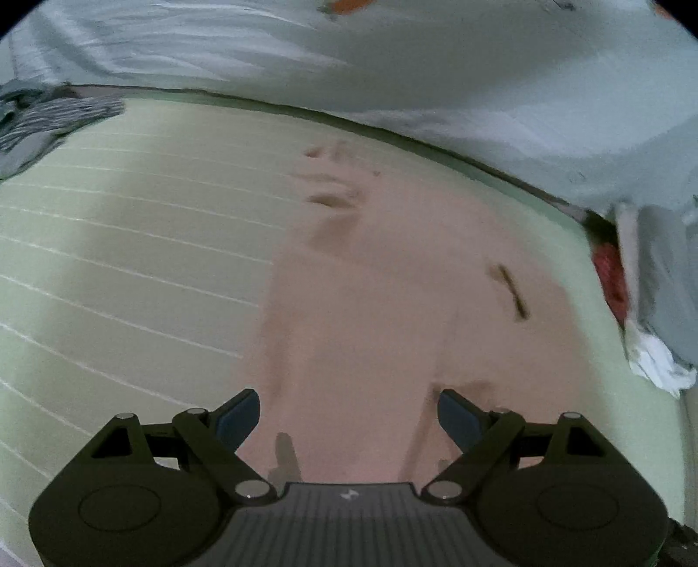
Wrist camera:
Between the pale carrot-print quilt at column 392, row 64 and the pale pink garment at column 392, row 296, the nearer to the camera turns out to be the pale pink garment.
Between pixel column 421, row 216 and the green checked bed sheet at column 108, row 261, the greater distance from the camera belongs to pixel column 421, row 216.
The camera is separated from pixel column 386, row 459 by 20.7 centimeters.
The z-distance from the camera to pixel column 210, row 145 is 35.3 centimeters.
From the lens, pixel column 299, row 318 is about 24.8 centimeters away.
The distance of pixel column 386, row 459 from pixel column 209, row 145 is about 40.6 centimeters.
